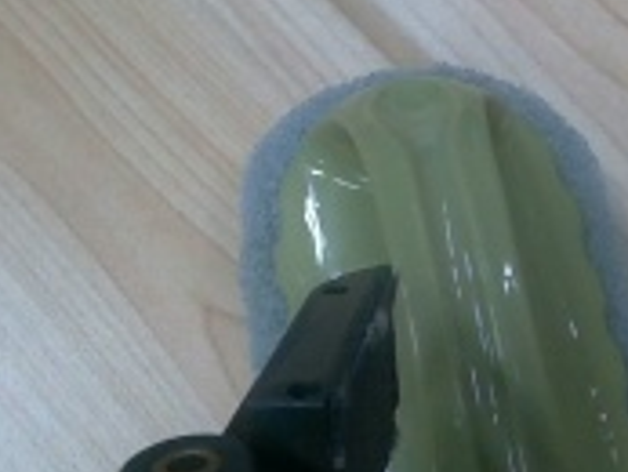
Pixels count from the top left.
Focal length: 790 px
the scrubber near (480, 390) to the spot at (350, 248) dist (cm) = 3.5
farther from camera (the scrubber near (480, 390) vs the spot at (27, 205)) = spot at (27, 205)
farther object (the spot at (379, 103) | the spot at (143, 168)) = spot at (143, 168)
